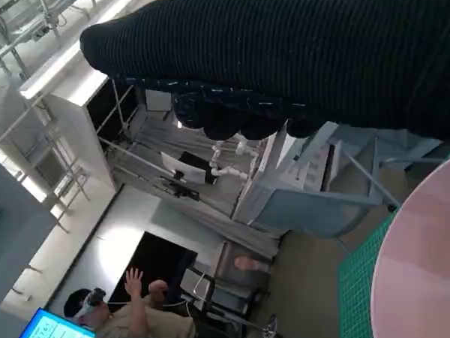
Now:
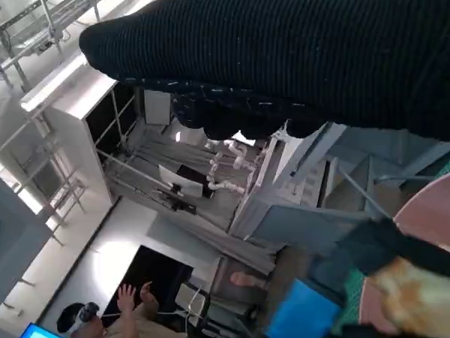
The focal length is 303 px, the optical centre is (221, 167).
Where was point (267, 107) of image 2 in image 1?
on the gripper
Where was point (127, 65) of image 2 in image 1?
on the gripper
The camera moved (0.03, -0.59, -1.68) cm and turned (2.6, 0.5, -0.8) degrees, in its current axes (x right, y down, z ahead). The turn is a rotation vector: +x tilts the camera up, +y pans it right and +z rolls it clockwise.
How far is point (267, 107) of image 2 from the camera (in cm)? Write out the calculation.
Match in image 1: it moves with the camera, so can't triangulate
Depth ≈ 8.4 cm
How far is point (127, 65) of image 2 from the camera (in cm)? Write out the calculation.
Match in image 1: it moves with the camera, so can't triangulate
Depth ≈ 8.6 cm
